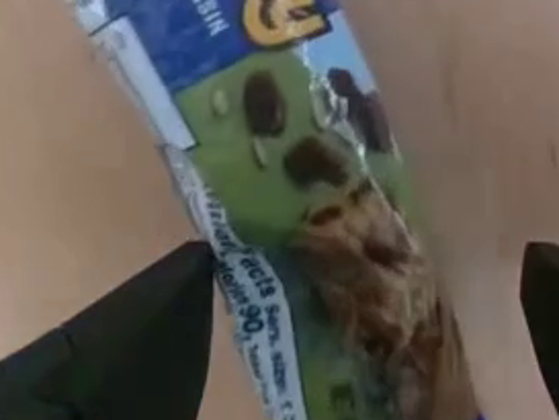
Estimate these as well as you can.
**How far does the blue-and-green wrapped granola bar at pixel (259, 115) lie from the point of view of this shot in cm?**
8.7 centimetres

**What distance is there between the spot at (402, 410) and the spot at (406, 285) in cm?**
2.0 centimetres

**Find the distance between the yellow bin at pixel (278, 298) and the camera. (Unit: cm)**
I can't answer that: there isn't a yellow bin in the photo.

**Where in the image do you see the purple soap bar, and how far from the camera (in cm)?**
I don't see the purple soap bar anywhere in the frame.

**I'd like the distance from the camera to the spot at (342, 199). (Unit: cm)**
9.1 centimetres

